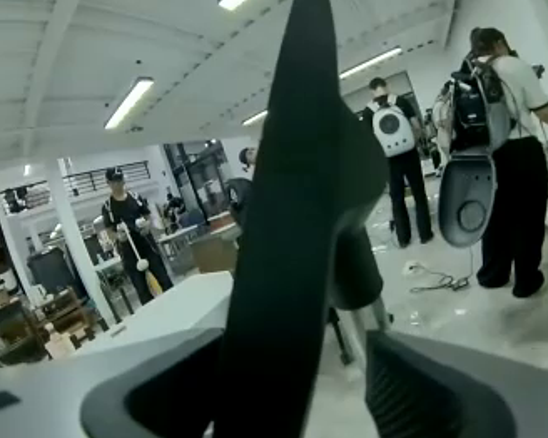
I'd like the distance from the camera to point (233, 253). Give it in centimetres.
264.1cm
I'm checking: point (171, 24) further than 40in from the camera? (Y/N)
Y
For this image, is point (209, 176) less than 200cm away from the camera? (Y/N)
N
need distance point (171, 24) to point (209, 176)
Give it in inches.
124.1in
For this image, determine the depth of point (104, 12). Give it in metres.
1.505m
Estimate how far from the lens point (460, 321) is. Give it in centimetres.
114.4cm
